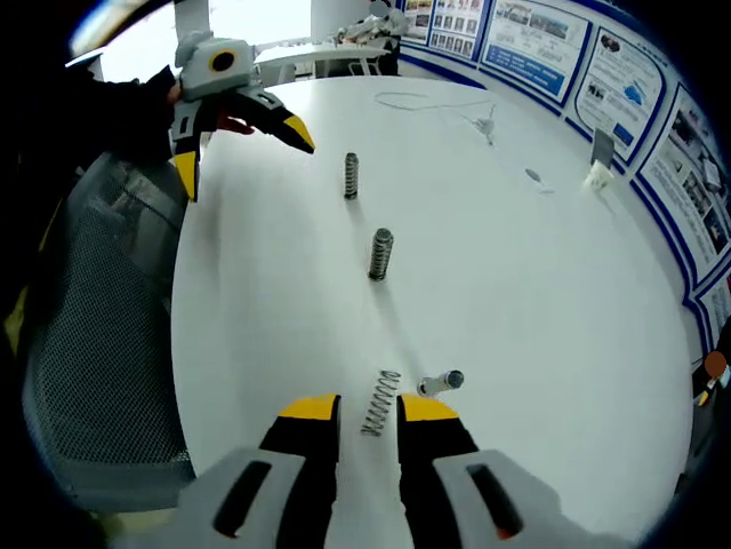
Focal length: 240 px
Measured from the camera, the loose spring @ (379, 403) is 16.7cm away.
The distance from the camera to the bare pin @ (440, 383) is 13.5cm.
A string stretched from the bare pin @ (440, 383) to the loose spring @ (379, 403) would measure 5.6cm.
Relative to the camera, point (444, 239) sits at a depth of 25.1cm.
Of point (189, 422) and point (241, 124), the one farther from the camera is point (241, 124).
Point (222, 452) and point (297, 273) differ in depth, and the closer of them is point (222, 452).
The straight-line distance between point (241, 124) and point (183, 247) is 17.6cm.
